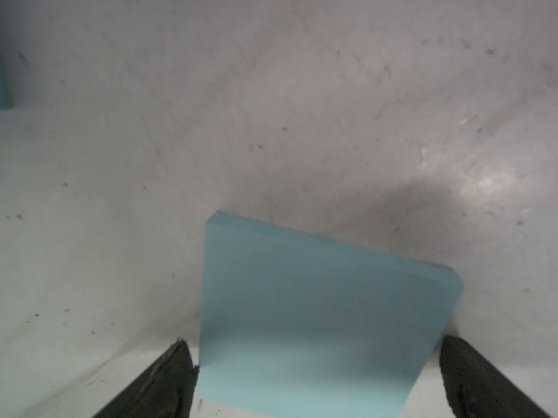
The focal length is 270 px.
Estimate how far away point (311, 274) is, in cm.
8.2
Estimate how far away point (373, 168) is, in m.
0.069
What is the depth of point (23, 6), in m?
0.061
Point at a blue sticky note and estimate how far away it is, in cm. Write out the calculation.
Pixel: (326, 317)
Endpoints: (202, 303), (427, 359)
Size in pixels = √((427 − 202)² + (359 − 303)²) = 232 px
True size ≈ 7.7 cm
Distance = focal length × true size / size in pixels = 270 × 7.7 / 232 = 9.0 cm
